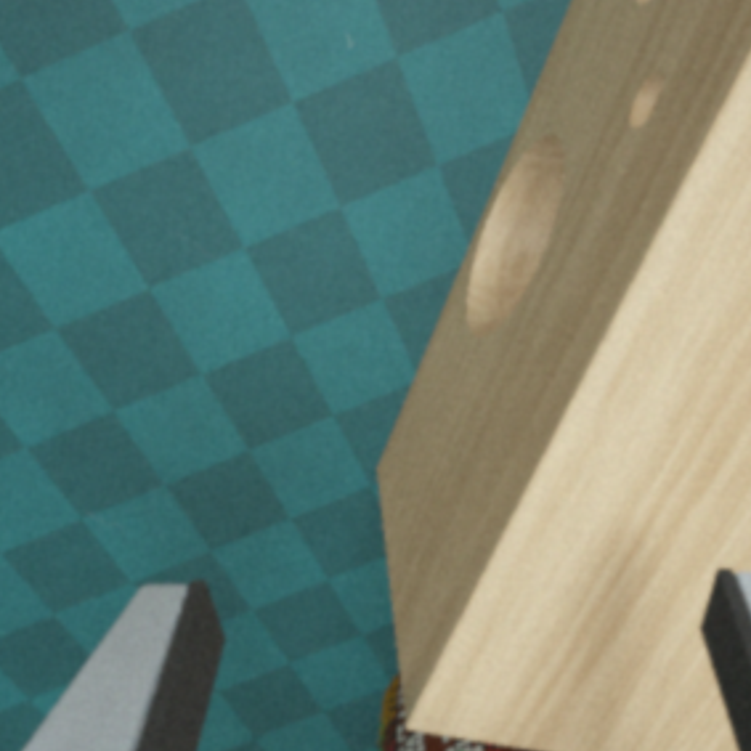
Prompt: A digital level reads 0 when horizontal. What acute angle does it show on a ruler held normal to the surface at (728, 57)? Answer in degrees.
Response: 0

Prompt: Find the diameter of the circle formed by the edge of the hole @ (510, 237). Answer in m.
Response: 0.05

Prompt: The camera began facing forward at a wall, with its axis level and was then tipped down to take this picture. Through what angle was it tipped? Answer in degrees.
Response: 65

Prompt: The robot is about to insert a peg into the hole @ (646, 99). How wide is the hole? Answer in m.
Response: 0.01

